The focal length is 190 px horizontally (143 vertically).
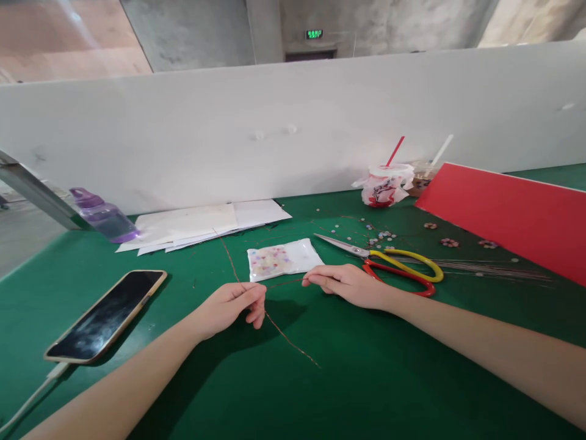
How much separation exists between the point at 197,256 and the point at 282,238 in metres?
0.19

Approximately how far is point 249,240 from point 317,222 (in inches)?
7.22

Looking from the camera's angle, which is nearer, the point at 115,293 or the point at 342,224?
the point at 115,293

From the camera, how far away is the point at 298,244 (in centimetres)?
41.1

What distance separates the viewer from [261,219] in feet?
1.66

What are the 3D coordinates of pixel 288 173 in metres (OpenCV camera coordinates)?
(-0.015, -0.190, 0.590)

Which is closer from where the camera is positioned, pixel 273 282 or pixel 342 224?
pixel 273 282

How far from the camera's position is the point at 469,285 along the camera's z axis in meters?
0.31

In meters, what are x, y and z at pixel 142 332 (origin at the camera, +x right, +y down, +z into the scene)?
(-0.218, 0.215, 0.261)

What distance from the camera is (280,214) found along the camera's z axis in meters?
0.53

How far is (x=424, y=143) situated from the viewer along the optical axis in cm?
55.2

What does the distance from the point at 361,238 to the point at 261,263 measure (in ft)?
0.74

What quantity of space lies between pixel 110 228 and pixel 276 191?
0.45 metres

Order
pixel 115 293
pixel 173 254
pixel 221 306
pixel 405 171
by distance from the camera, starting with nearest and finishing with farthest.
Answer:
1. pixel 221 306
2. pixel 115 293
3. pixel 173 254
4. pixel 405 171

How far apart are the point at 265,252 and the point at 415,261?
0.28 m

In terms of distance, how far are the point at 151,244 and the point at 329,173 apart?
54.4cm

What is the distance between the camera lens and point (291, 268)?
35.3cm

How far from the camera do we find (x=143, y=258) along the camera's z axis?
15.63 inches

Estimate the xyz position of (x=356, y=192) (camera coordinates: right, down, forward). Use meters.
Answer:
(0.207, -0.119, 0.643)

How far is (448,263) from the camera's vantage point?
1.148 ft

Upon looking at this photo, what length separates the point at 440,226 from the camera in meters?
0.46

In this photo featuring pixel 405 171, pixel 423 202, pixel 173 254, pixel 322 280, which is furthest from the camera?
pixel 423 202

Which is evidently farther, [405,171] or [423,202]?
[423,202]
